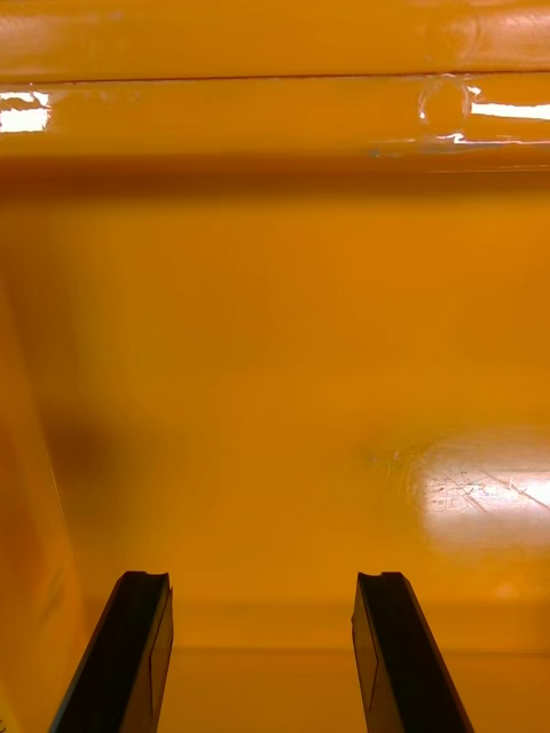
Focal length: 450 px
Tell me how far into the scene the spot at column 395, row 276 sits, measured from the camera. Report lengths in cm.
18.3 cm
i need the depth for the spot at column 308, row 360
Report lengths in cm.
19.8 cm
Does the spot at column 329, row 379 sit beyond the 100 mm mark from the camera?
yes
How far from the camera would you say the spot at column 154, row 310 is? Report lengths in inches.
7.5 in
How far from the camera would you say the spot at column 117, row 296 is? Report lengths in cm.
18.8 cm
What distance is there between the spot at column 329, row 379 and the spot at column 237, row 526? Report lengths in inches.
3.7 in
